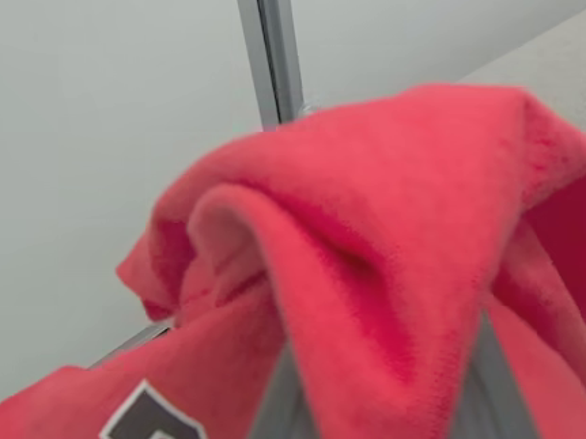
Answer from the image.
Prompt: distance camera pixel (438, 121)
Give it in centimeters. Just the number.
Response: 9.5

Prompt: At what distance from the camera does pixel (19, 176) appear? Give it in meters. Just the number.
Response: 0.669

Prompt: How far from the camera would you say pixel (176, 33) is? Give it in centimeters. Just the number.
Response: 71.3

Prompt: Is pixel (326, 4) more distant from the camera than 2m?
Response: no

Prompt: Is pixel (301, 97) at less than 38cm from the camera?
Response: no

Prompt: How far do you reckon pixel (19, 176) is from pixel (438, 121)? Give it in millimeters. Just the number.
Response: 637

